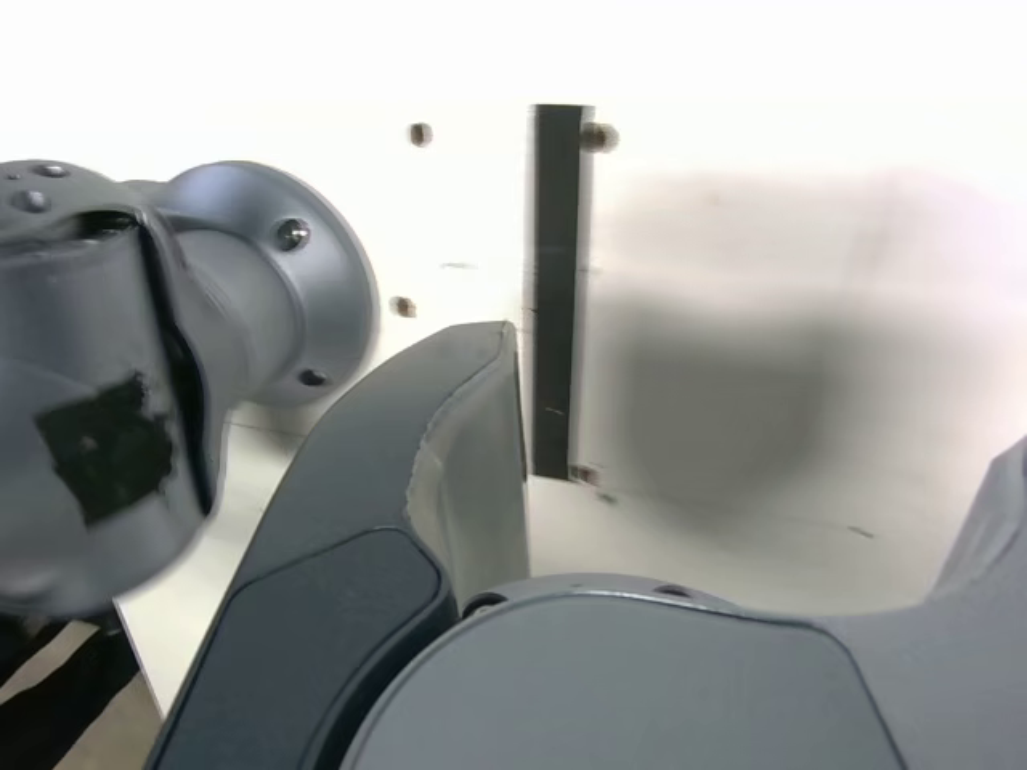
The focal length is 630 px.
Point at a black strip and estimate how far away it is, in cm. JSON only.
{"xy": [562, 201], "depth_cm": 21.8}
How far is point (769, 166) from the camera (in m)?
0.20
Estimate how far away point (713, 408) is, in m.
0.24
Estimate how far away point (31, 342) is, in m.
0.14
